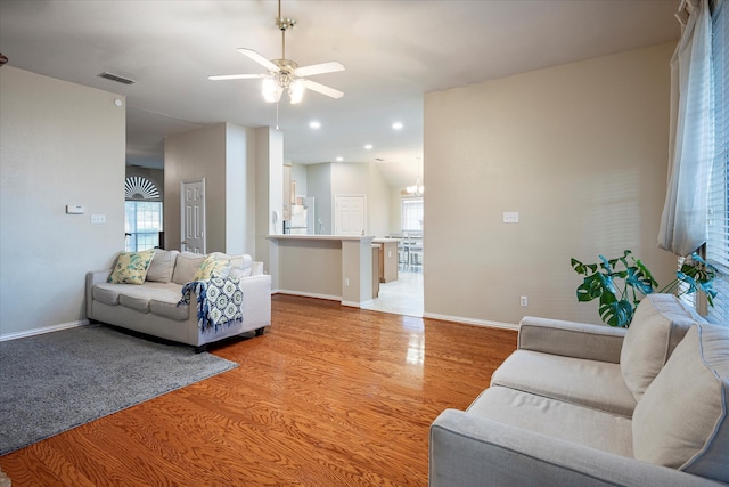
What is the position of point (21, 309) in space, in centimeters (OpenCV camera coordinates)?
(-367, 71, 412)

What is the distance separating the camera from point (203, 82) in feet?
14.5

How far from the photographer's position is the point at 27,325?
4172 mm

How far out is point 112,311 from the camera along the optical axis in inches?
168

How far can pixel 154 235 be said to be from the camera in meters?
11.5

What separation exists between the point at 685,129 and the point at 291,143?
258 inches

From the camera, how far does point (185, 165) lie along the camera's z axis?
6.86 metres

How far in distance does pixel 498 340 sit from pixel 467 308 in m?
0.71

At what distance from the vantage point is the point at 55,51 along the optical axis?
3652mm

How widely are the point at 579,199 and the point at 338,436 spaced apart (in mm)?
3348

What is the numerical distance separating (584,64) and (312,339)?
3.94 metres

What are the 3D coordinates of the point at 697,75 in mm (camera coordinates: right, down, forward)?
(1922, -966, 2225)

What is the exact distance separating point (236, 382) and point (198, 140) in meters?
5.00

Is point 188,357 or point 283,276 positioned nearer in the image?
point 188,357

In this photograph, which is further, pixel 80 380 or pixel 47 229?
pixel 47 229

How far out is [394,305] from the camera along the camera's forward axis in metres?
5.69

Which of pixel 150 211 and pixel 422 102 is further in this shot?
pixel 150 211

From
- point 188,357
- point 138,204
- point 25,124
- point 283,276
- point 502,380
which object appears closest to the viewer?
point 502,380

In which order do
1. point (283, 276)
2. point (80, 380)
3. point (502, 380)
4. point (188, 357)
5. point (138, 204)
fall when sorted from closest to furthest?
point (502, 380) < point (80, 380) < point (188, 357) < point (283, 276) < point (138, 204)

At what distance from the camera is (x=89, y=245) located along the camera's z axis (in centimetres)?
463

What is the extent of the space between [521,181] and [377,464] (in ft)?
11.2

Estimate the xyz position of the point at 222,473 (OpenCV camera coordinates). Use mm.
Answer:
(-679, 1102, 1847)

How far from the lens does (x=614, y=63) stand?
12.3ft
